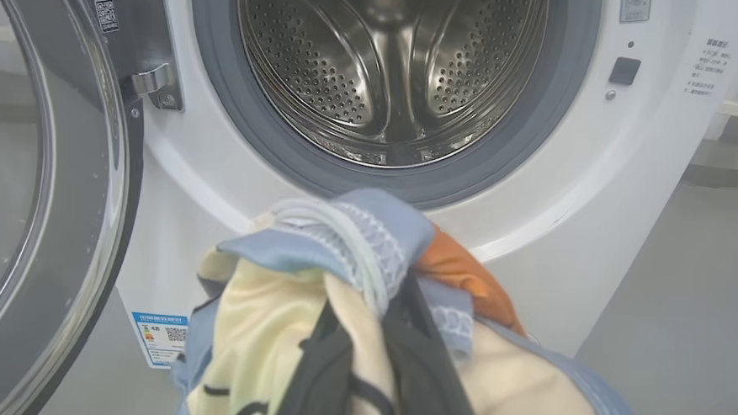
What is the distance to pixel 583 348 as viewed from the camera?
0.655 metres

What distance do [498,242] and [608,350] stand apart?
0.386 metres

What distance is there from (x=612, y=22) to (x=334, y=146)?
0.887 ft

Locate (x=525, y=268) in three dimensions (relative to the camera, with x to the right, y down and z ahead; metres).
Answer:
(0.170, 0.067, 0.446)

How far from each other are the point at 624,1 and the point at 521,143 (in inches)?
5.46

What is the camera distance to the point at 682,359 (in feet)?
2.135

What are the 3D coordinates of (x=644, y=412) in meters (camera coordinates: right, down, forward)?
(0.387, 0.290, 0.562)

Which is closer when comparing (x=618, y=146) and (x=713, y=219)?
(x=618, y=146)

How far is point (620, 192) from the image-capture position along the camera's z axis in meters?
0.391

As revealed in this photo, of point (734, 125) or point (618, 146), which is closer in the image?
point (618, 146)

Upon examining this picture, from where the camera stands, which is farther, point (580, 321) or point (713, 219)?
point (713, 219)

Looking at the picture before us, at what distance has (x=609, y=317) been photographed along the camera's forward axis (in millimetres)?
714

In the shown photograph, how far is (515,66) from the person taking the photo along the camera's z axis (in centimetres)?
37.5

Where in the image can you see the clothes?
[285, 339]

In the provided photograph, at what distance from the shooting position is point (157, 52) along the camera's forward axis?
319mm

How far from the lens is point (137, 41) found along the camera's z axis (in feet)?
0.981

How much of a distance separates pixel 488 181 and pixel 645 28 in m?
0.182

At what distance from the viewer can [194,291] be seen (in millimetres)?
458
